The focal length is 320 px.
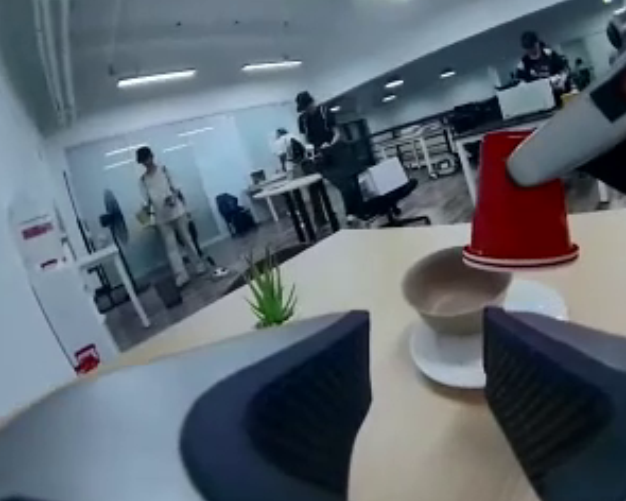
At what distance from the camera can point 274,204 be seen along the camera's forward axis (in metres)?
5.80

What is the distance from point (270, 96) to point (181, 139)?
6.080 ft

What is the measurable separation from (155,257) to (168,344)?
4.95 meters

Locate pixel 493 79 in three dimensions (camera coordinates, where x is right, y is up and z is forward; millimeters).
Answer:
(2839, 2735, 4114)

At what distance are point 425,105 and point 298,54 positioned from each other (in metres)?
2.76

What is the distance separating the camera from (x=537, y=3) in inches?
109.95

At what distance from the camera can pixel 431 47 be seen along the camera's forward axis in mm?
4187

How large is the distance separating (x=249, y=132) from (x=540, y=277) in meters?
6.08

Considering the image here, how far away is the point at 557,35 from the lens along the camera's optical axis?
318.8cm

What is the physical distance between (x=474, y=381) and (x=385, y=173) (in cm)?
247.3

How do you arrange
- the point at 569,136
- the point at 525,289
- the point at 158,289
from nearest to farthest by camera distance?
the point at 569,136 < the point at 525,289 < the point at 158,289

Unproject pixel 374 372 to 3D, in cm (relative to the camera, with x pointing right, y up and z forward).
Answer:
(5.6, -12.4, 32.7)

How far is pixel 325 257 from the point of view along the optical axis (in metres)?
0.72

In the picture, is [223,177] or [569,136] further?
[223,177]

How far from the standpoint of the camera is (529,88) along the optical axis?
1.89 m

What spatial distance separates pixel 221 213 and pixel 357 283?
5.46 metres

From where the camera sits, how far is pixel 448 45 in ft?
13.14

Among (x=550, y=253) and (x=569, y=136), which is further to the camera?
(x=550, y=253)

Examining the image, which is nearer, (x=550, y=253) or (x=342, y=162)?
(x=550, y=253)

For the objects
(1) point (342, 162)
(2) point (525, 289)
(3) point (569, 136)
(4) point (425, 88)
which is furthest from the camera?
(4) point (425, 88)

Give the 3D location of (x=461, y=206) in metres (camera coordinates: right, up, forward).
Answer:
(1.469, 0.394, 2.981)

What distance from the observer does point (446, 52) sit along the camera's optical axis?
423.8 centimetres

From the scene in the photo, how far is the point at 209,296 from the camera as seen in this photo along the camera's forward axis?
3.33 meters
